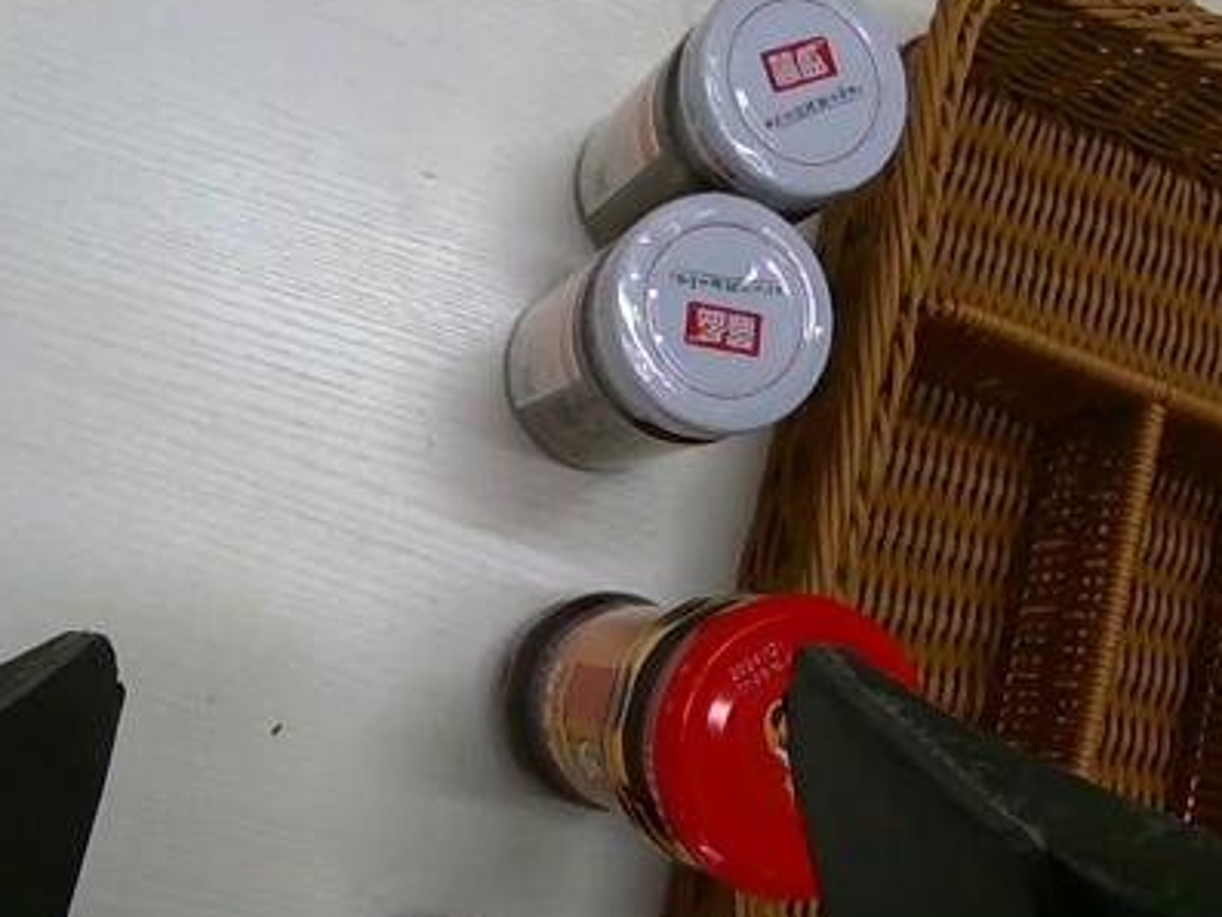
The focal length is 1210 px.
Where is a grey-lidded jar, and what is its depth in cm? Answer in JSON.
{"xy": [774, 106], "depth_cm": 30.8}
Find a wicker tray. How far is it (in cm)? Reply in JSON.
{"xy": [1149, 413], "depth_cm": 37.8}
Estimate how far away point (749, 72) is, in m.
0.307
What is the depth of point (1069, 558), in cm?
39.9
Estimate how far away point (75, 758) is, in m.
0.137
